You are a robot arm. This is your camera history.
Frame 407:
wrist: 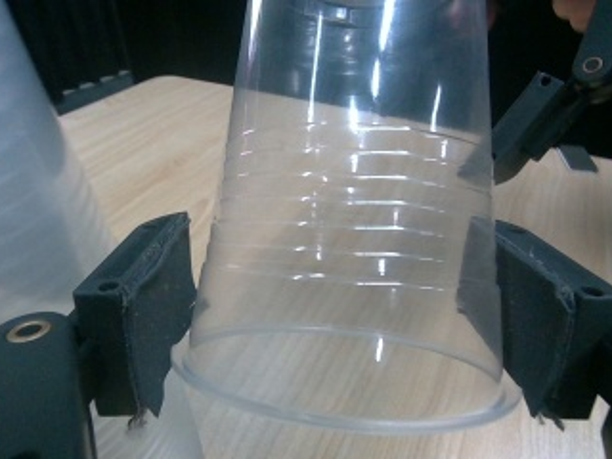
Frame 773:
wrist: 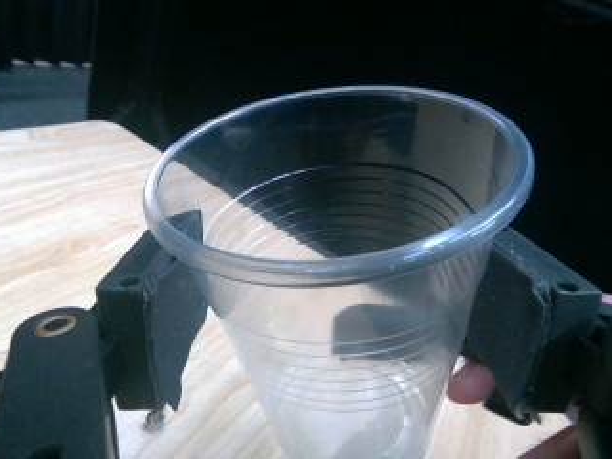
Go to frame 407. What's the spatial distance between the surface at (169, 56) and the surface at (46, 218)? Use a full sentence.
A straight line from the surface at (169, 56) to the surface at (46, 218) would be 140.3 centimeters long.
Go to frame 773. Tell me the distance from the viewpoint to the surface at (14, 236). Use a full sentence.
From where the picture was taken, the surface at (14, 236) is about 30.4 centimeters away.
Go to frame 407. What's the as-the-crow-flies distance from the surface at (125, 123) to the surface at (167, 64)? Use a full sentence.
The direct distance between the surface at (125, 123) and the surface at (167, 64) works out to 102.2 centimeters.
